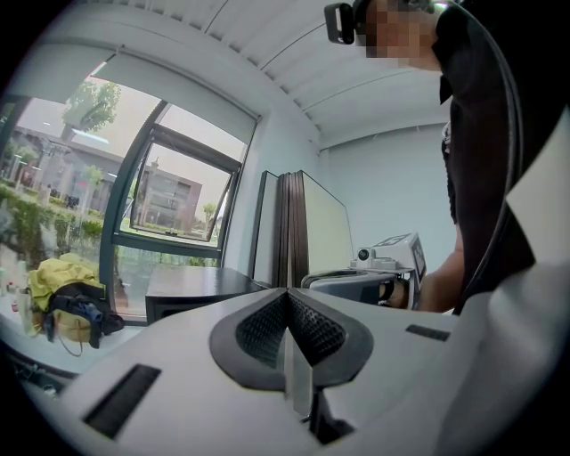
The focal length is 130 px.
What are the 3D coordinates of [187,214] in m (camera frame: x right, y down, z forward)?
(-0.870, -0.109, 1.035)

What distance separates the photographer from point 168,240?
0.864m

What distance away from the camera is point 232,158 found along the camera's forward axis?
118.5cm

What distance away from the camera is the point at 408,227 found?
1046 millimetres

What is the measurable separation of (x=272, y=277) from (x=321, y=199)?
70.7 cm

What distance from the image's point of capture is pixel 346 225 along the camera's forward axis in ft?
4.481

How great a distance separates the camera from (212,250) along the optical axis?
42.25 inches

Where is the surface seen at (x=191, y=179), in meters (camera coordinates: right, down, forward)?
(-0.842, -0.419, 1.017)

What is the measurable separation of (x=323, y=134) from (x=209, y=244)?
6.854 ft

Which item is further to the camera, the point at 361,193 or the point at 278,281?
the point at 361,193

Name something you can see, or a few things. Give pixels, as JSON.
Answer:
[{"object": "tall window", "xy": [169, 205]}]

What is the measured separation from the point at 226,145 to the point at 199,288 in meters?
1.304

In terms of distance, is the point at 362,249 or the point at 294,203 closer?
the point at 362,249

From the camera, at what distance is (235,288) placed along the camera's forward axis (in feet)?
1.261

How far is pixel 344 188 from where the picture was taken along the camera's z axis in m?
1.568

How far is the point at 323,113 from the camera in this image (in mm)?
1382

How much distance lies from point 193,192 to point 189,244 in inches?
18.11

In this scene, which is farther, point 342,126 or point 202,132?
point 342,126
